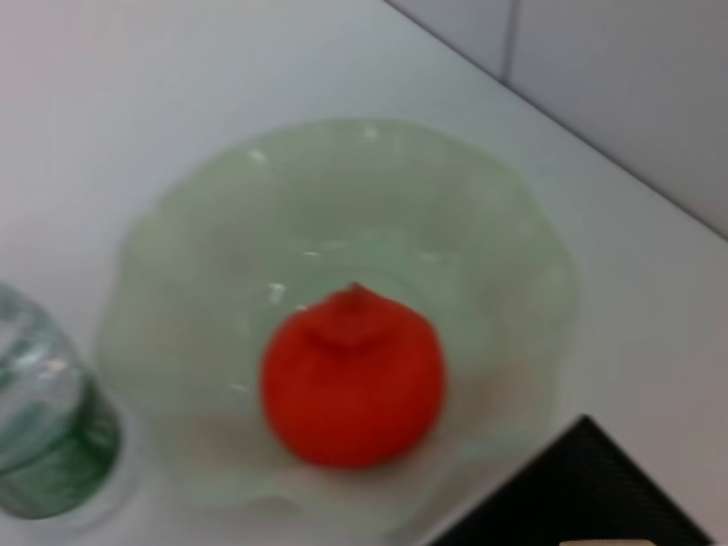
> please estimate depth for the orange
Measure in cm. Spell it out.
Thirty-three centimetres.
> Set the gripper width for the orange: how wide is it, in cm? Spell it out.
Eight centimetres.
